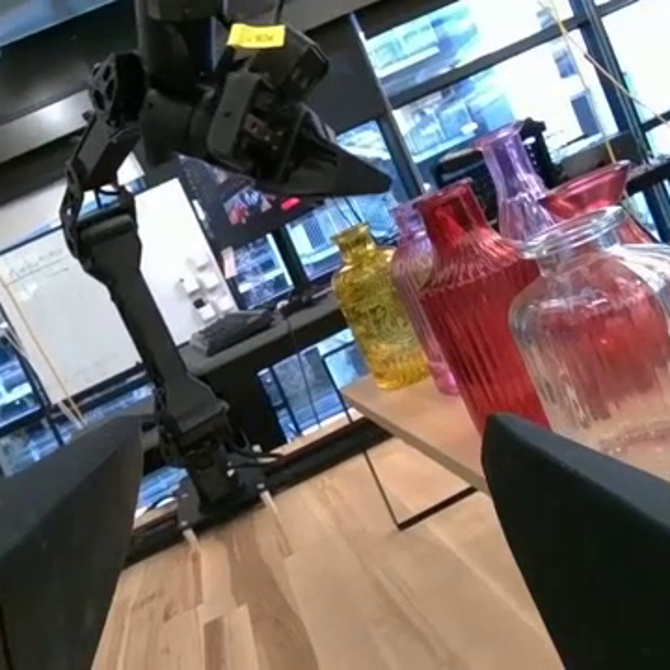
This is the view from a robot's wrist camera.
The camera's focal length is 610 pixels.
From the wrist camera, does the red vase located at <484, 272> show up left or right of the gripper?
Right
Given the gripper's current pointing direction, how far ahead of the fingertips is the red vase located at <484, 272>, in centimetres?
17.3 cm
